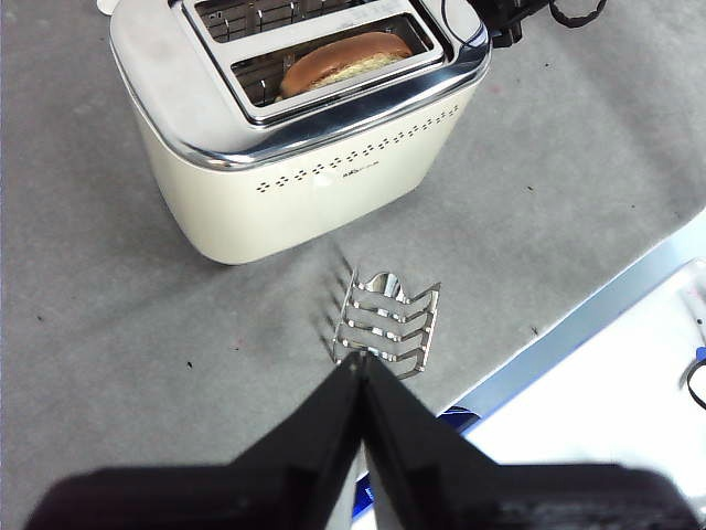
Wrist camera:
Question: Which of the toaster at (260, 171) or the bread at (366, 52) survives longer if the picture is cropped downward from its top?
A. the bread B. the toaster
Answer: B

Question: Reading across the image the way English is read, which one comes earlier, the toaster at (260, 171) or the bread at (366, 52)?
A. the toaster B. the bread
Answer: A

Question: To widen the gap between the bread at (366, 52) and the toaster at (260, 171) by moving only the bread at (366, 52), should it be shoved right or left in the image?
A. left B. right
Answer: B

